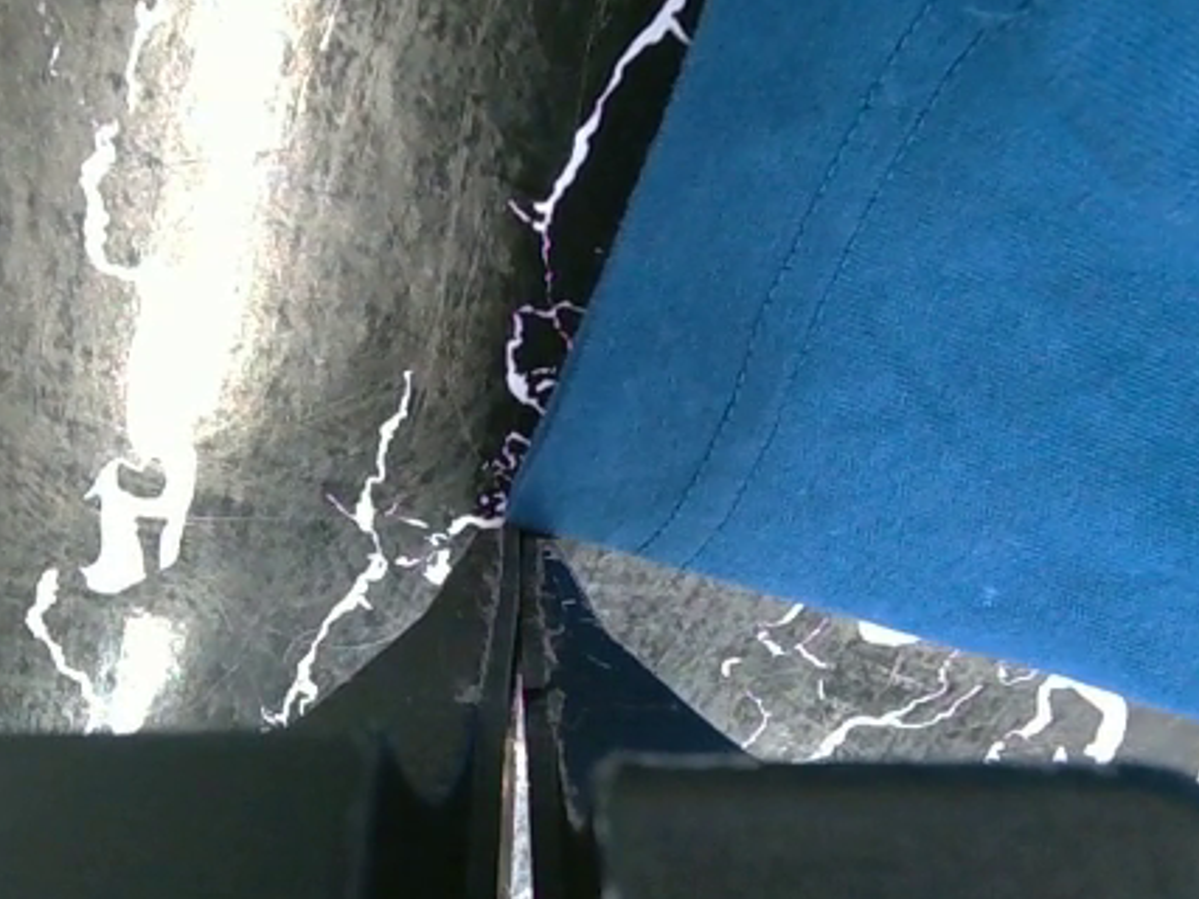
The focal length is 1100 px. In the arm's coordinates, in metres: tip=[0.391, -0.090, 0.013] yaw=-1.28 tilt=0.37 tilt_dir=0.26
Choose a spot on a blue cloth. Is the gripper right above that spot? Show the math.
Blue cloth: at (1003, 338)
Going straight down, the gripper lands at: (523, 567)
Error right in the image ≈ 0.057 m
Error up in the image ≈ 0.036 m
Image right, in the arm's axes = (cos(yaw), sin(yaw)) = (cos(-1.28), sin(-1.28)) = (0.287, -0.958)
Image up, in the arm's axes = (-sin(yaw), cos(yaw)) = (0.958, 0.287)
Move = error right * image right + error up * image up = 0.057 * (0.287, -0.958) + 0.036 * (0.958, 0.287) = (0.051, -0.044) m
Goal = tip + move = (0.391, -0.090) + (0.051, -0.044) = (0.442, -0.134) m
Distance to move = sqrt(0.051^2 + (-0.044)^2) = 0.067 m
Lined up (within 0.02 m)? 0.067 >= 0.02, so no
